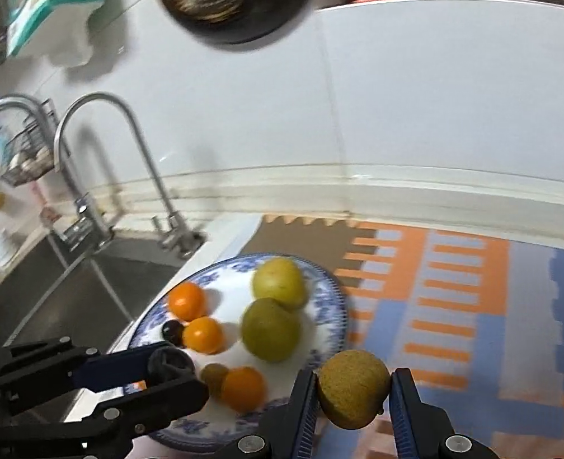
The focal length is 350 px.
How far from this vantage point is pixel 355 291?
30.6cm

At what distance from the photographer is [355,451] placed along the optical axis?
0.598ft

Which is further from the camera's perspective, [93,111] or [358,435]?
[93,111]

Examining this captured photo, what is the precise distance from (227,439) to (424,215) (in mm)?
304

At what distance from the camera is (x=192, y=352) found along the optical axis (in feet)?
0.964

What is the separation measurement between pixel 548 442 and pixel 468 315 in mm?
126

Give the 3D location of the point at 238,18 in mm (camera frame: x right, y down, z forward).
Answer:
(-57, -226, 320)

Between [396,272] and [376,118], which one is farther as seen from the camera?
[376,118]

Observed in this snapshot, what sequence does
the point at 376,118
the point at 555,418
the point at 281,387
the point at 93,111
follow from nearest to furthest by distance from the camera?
the point at 555,418, the point at 281,387, the point at 376,118, the point at 93,111

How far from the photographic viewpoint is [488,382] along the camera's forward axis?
19.0cm

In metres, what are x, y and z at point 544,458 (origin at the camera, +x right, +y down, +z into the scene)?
(0.155, 0.137, 0.128)

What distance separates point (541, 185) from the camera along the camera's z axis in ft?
0.924

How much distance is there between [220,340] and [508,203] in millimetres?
315

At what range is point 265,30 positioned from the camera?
336 millimetres

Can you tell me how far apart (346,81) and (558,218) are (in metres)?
0.268

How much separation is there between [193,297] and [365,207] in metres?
0.221

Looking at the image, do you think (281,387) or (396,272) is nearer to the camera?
(281,387)

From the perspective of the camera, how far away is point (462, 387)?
0.195 meters

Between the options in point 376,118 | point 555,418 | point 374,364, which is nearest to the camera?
point 374,364

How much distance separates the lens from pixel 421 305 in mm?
269

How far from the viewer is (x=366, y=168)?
1.275 ft

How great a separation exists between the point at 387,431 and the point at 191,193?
0.458m

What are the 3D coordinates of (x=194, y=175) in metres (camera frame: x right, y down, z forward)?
(-0.141, -0.087, 0.536)
